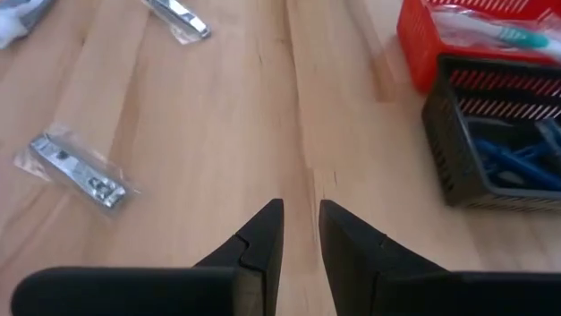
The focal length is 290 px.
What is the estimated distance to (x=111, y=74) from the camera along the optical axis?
235 mm

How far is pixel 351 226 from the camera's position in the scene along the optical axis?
3.19 inches

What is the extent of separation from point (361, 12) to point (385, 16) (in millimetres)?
27

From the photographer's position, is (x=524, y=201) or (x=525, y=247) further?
(x=525, y=247)

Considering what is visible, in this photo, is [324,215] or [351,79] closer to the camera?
[324,215]

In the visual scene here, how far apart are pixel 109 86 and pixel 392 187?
0.230 meters

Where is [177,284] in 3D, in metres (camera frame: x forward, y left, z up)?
(0.034, 0.012, -0.015)

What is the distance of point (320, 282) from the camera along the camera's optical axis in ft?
0.567

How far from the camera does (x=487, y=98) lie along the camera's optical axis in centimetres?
23.3

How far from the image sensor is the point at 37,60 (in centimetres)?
23.4

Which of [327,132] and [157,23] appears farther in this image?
[157,23]

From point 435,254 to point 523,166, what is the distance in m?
0.097

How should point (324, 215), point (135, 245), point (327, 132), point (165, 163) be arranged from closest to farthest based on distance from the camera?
point (324, 215) < point (135, 245) < point (165, 163) < point (327, 132)

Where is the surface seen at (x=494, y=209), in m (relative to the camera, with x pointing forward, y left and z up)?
(0.212, -0.157, -0.037)

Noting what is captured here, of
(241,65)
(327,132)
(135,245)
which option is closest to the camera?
(135,245)

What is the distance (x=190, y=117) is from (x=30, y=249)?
0.409 feet

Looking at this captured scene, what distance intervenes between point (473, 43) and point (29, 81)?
0.354 metres

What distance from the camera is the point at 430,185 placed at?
8.55 inches

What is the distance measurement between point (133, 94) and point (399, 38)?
0.844 ft

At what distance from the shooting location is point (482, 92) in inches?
9.05

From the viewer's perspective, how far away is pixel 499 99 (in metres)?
0.235

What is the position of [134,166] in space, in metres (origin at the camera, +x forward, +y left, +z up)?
(0.197, 0.099, -0.006)

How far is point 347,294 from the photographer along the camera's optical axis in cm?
7.8
